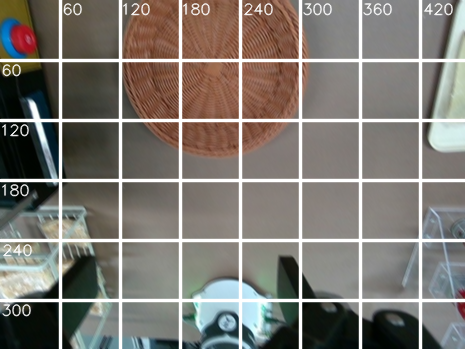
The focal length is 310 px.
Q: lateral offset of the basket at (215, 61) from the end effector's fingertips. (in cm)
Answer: right: 1.8 cm
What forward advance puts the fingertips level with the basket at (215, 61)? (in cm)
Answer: roughly 38.2 cm
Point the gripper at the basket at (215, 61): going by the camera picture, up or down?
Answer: up
